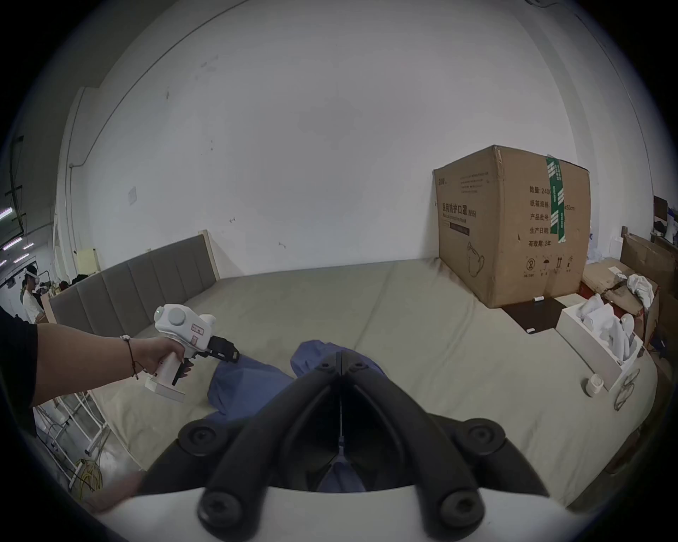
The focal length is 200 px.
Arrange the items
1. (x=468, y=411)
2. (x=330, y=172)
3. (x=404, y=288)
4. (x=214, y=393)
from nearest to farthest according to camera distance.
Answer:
(x=468, y=411) < (x=214, y=393) < (x=404, y=288) < (x=330, y=172)

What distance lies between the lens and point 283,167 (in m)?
1.040

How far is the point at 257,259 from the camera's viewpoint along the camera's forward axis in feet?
4.135

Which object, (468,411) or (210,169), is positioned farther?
(210,169)

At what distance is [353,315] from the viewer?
2.066ft

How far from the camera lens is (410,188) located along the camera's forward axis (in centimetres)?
99.1

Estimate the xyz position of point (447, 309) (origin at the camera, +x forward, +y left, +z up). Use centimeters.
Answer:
(56.5, -34.3, -12.1)

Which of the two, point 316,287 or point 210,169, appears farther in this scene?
point 210,169

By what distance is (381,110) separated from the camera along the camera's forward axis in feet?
2.820

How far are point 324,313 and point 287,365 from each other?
25.2 cm

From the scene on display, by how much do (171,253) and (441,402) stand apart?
1.381 meters

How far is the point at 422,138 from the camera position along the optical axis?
88.1 cm

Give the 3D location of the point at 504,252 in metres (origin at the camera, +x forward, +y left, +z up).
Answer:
(0.459, -0.490, 0.056)

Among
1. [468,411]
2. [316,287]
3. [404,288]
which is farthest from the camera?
[316,287]

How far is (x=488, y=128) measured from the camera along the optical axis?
762 millimetres

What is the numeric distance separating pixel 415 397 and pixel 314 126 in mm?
1261

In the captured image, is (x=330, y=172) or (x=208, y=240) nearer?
(x=330, y=172)

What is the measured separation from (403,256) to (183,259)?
1.353 meters

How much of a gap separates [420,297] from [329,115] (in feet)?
3.455

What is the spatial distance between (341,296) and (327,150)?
31.44 inches

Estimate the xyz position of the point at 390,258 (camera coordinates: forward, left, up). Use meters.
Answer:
(1.138, -0.297, 0.076)

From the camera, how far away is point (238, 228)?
1.208 m

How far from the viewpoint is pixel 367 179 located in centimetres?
100.9
